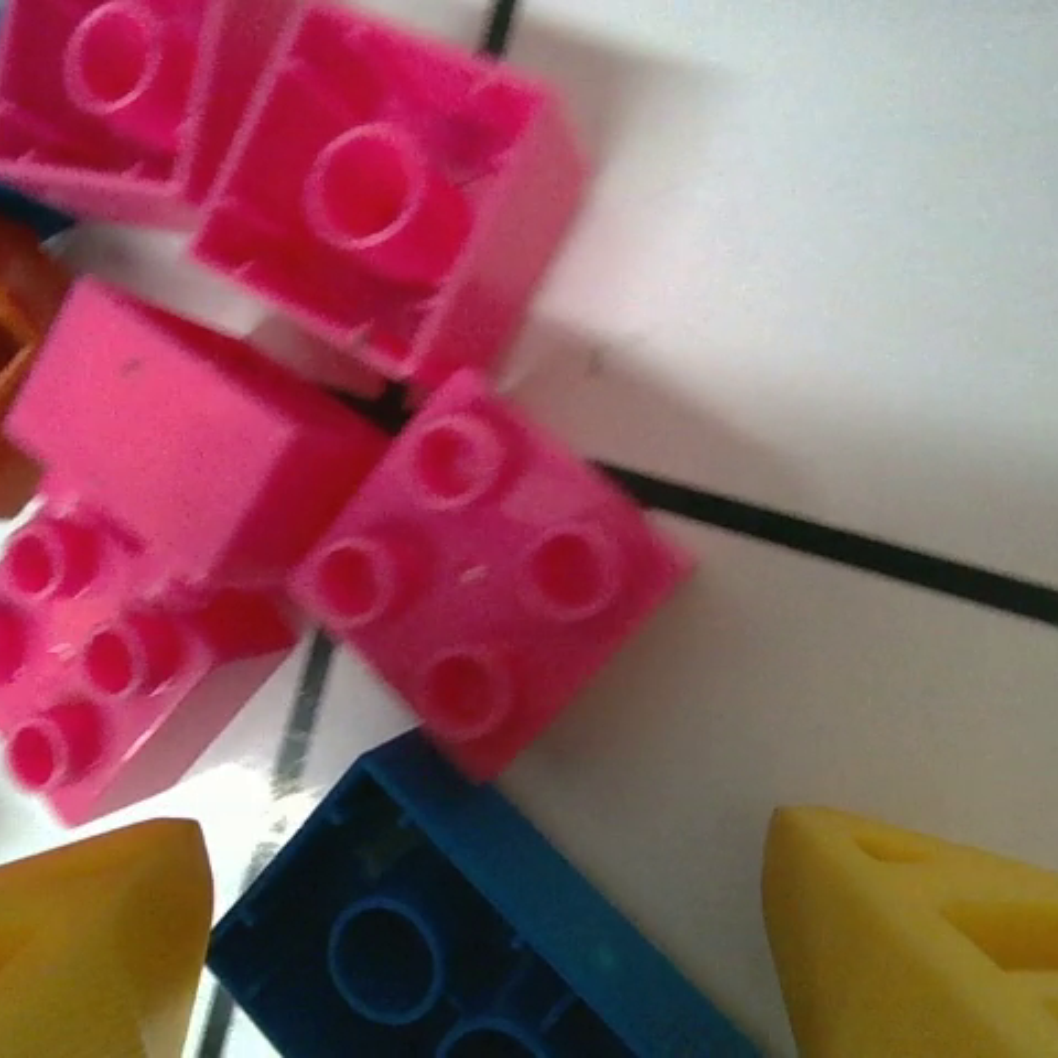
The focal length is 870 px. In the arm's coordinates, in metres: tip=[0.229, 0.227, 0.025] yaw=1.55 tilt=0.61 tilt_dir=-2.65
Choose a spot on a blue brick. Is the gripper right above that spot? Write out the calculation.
Blue brick: pixel (419, 962)
Spot straight below the gripper: (481, 859)
Gap right in the picture ~ -0.009 m
Gap up in the picture ~ -0.013 m
Picture right, in the arm's axes = (cos(yaw), sin(yaw)) = (cos(1.55), sin(1.55)) = (0.021, 1.000)
Picture up, in the arm's axes = (-sin(yaw), cos(yaw)) = (-1.000, 0.021)
Move = gap right * picture right + gap up * picture up = -0.009 * (0.021, 1.000) + (-0.013) * (-1.000, 0.021) = (0.013, -0.009) m
Target = tip + move = (0.229, 0.227) + (0.013, -0.009) = (0.242, 0.218) m
Length of the move = sqrt(0.013**2 + (-0.009)**2) = 0.016 m
Lined up (within 0.02 m)? 0.016 < 0.02, so yes
